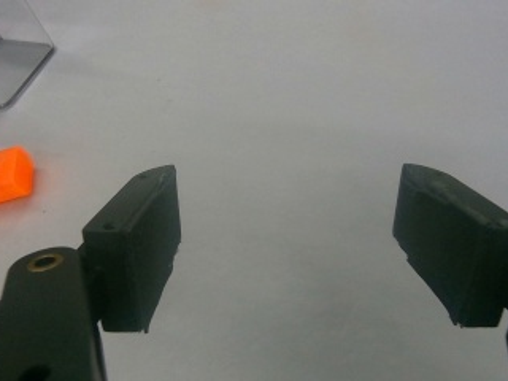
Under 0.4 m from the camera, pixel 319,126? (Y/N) Y
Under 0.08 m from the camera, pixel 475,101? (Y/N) N
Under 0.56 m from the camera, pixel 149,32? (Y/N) Y
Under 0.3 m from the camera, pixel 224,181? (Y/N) Y
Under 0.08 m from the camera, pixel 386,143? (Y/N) N
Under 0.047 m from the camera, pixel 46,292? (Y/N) N
